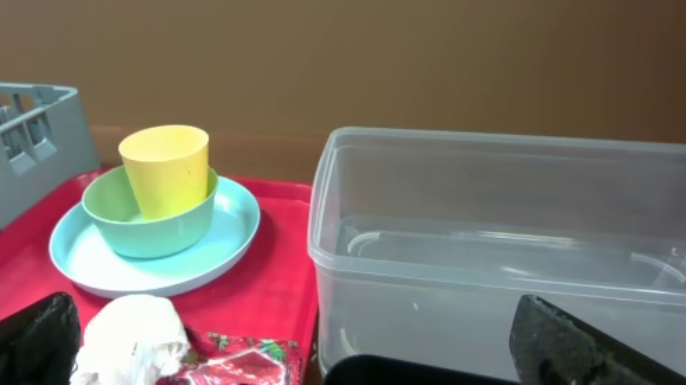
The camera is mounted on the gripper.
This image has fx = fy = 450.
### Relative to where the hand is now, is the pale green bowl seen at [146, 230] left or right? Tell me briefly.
To center on the pale green bowl seen at [146, 230], the arm must translate left.

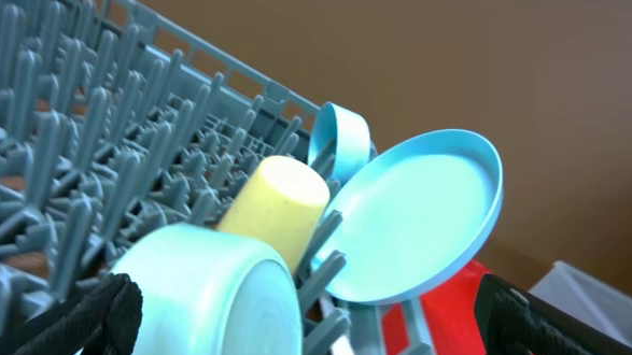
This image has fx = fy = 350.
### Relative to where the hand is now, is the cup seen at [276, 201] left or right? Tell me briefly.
To center on the cup seen at [276, 201], the arm must translate left.

